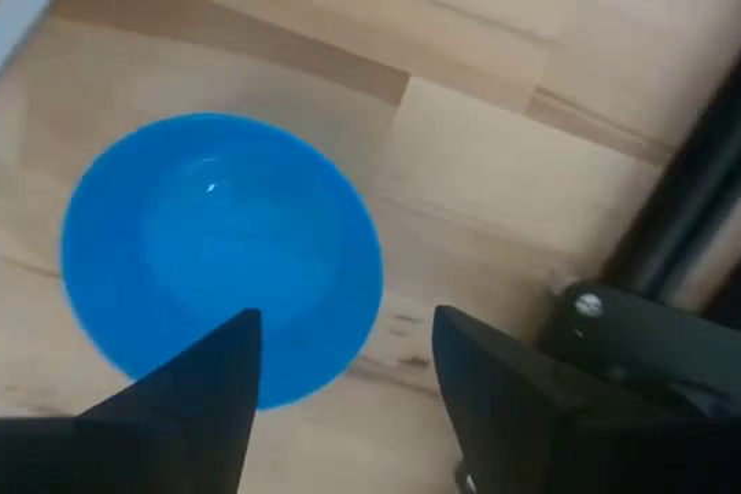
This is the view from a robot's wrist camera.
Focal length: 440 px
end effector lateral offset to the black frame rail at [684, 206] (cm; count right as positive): 14.6
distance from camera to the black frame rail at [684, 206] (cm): 18.2
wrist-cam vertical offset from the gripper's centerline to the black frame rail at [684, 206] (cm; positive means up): 0.9
